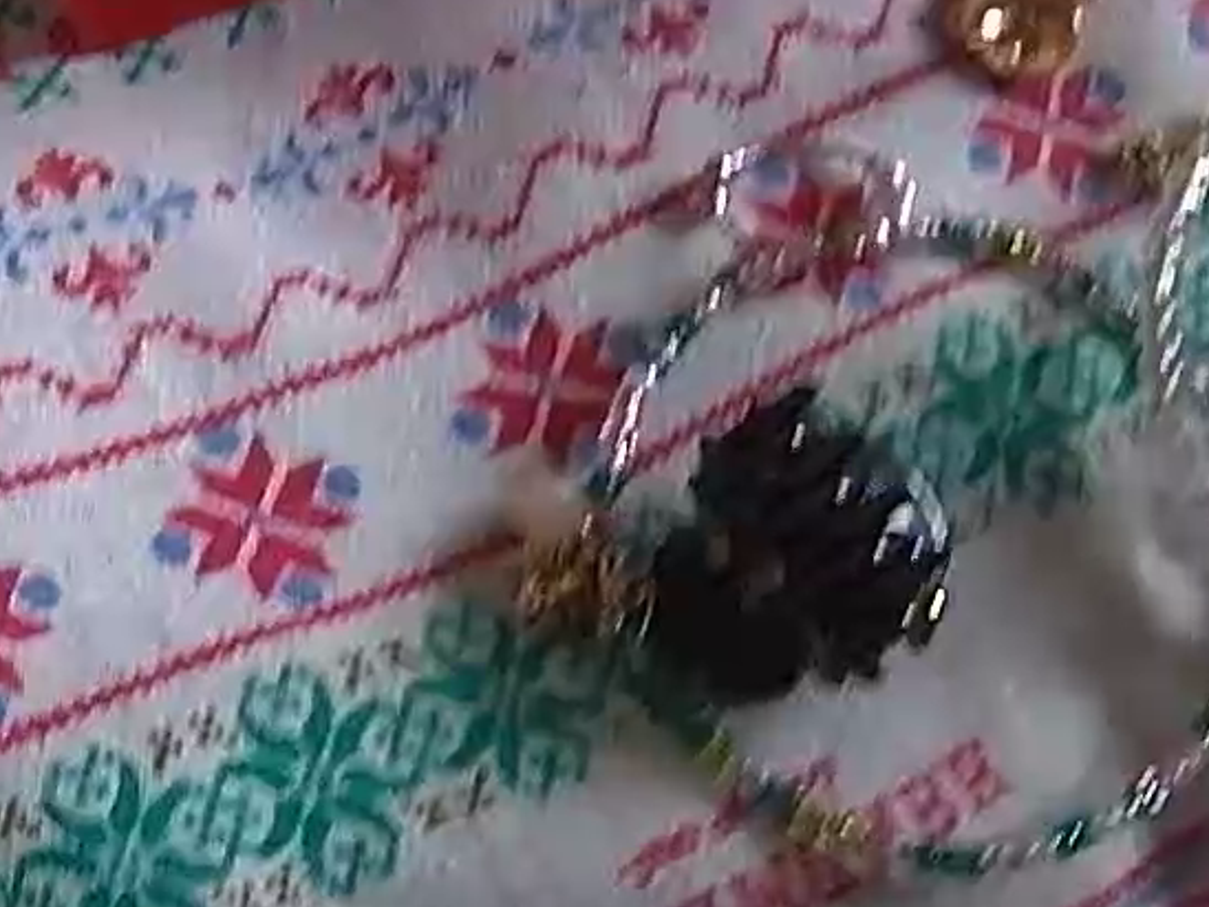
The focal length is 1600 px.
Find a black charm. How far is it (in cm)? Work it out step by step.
Location: (810, 557)
Opposite edges: (699, 687), (889, 452)
Apparent size = sqrt((889 - 699)^2 + (687 - 452)^2) = 302 px
True size: about 2.7 cm
Depth = focal length * true size / apparent size = 1600 * 2.7 / 302 = 14.3 cm
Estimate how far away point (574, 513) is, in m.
0.148
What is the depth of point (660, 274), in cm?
15.3
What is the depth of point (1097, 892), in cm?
13.9
